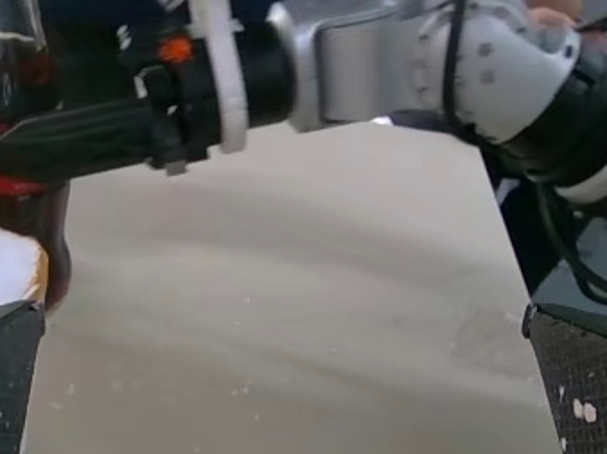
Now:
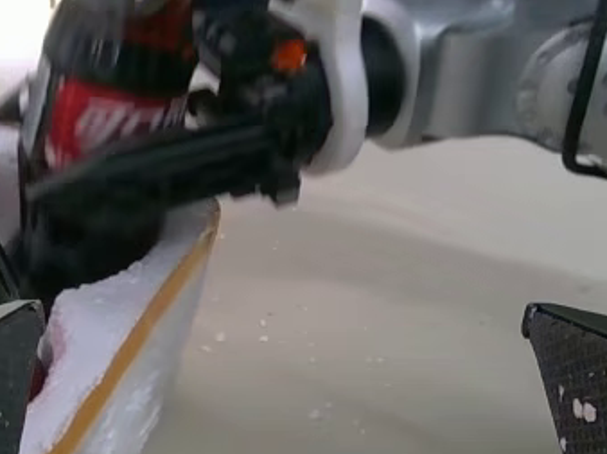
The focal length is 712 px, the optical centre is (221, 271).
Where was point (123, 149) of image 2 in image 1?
moved
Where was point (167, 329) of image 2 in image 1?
hidden
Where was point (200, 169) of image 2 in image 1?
moved
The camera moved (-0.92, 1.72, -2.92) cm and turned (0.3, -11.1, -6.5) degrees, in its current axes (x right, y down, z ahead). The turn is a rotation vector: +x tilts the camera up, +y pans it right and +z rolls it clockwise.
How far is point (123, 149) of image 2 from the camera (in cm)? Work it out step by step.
Match in image 1: it moved, so can't triangulate
Estimated depth: about 22.1 cm
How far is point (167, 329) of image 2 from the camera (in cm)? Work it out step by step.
Match in image 1: hidden, so can't triangulate
Estimated depth: about 25.9 cm
